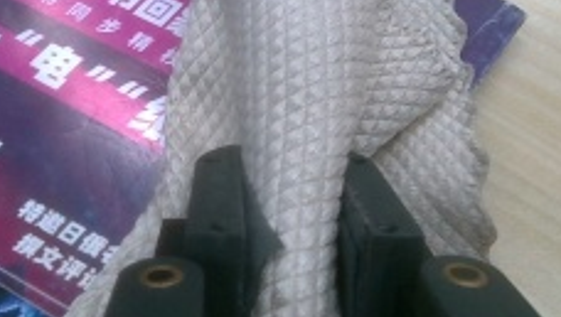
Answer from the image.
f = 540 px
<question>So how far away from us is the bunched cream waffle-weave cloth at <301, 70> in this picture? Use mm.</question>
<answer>Depth: 84 mm.</answer>
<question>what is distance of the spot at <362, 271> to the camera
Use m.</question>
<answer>Somewhere near 0.071 m.</answer>
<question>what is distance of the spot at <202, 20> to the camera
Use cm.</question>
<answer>Depth: 9.8 cm.</answer>
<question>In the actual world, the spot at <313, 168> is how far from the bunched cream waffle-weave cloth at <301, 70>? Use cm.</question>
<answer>Around 1.6 cm, point to point.</answer>
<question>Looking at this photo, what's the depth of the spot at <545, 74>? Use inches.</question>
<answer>Somewhere near 5.6 in.</answer>
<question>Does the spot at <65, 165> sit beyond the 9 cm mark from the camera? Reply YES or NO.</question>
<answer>YES.</answer>
